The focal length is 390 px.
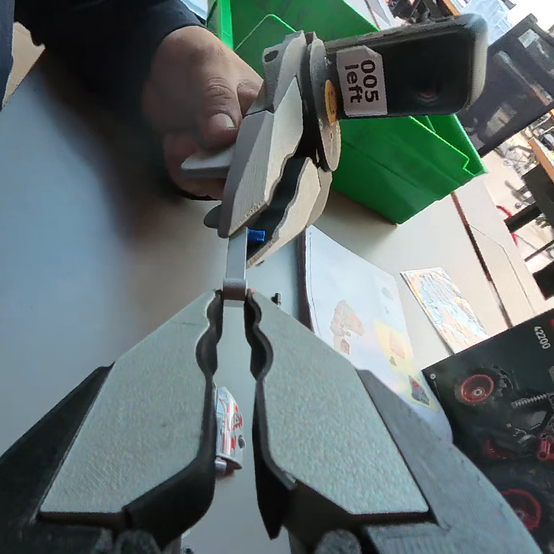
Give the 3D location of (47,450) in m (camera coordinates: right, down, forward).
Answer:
(-0.043, 0.033, 0.066)

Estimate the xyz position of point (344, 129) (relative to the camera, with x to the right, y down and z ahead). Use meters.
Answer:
(0.059, -0.133, 0.402)

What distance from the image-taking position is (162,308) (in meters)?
0.233

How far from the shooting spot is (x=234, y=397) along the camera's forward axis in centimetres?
22.6

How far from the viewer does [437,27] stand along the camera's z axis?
0.234m

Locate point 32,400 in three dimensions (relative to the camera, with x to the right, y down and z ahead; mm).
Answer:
(-110, 56, 160)

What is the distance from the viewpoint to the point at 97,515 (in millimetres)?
56

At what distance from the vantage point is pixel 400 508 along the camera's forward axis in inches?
2.46

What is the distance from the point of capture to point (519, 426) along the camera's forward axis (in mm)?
277

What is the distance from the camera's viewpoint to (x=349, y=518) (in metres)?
0.060

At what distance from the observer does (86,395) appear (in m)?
0.080

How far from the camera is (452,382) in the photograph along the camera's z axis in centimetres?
32.8

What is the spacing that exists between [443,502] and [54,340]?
0.182 metres
